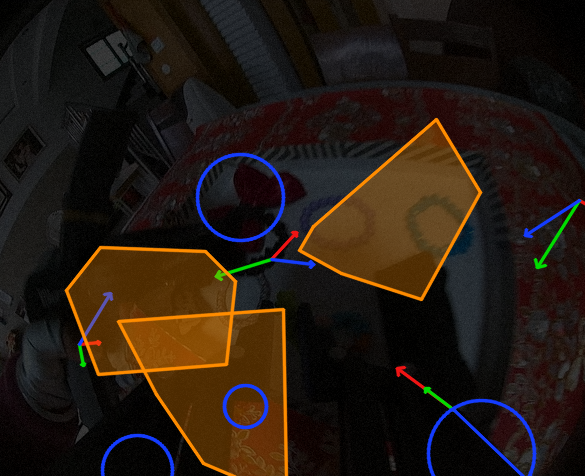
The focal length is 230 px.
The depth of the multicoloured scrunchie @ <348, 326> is 144mm.
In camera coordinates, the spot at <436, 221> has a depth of 167mm.
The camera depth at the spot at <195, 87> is 736mm.
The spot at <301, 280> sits 184mm from the camera.
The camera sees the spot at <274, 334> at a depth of 163mm.
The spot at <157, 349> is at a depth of 194mm.
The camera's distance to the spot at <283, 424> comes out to 119mm.
